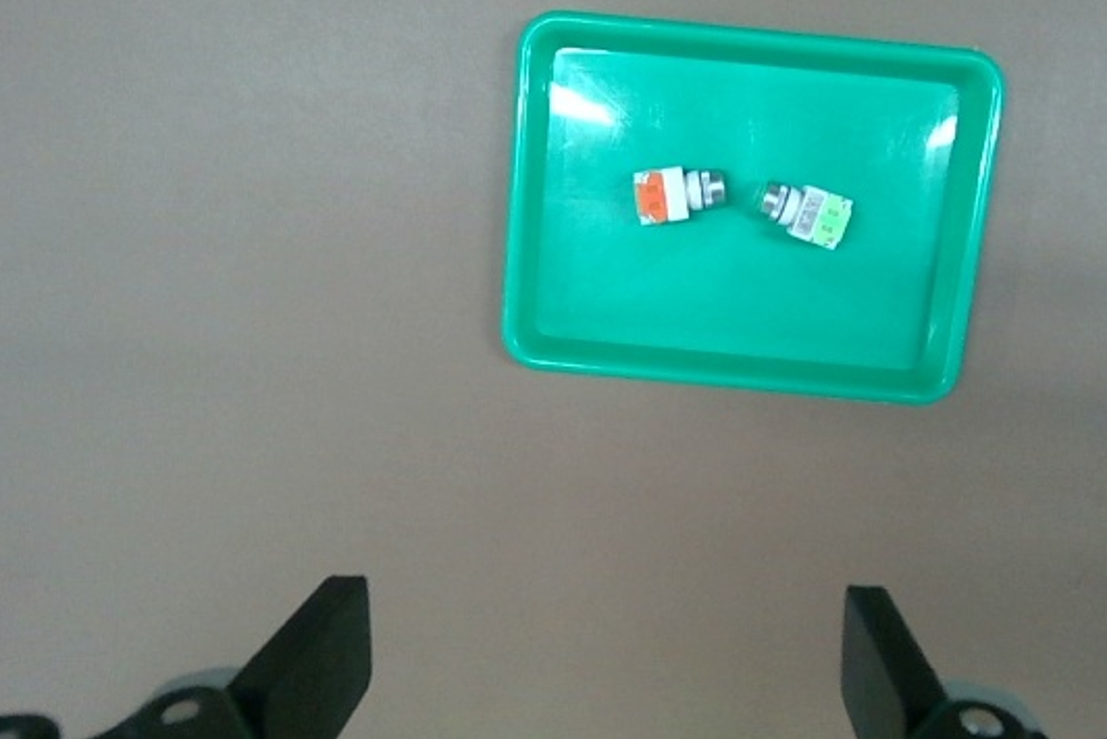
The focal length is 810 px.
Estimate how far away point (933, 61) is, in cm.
55.7
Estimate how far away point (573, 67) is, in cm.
57.9
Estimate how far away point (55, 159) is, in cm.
59.8
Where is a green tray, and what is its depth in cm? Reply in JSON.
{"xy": [708, 298], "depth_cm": 61.1}
